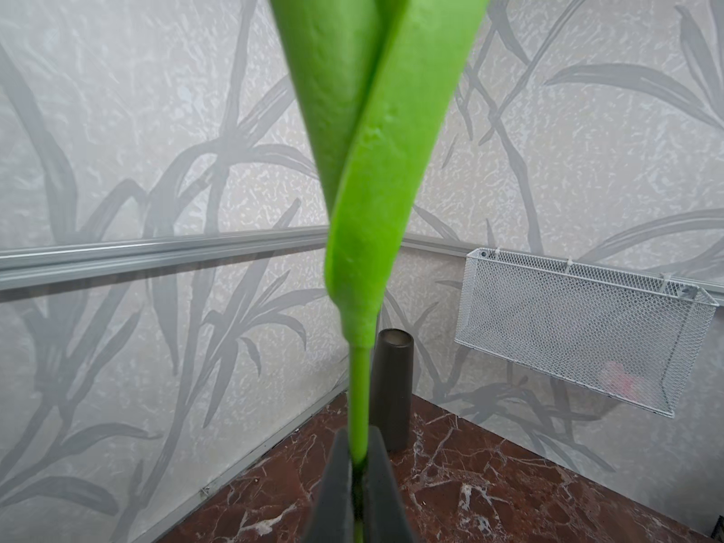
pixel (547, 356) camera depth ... 59 centimeters
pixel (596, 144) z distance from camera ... 55 centimeters
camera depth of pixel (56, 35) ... 29 centimeters
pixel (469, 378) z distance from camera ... 76 centimeters
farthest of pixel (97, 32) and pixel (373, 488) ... pixel (97, 32)
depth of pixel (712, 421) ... 52 centimeters
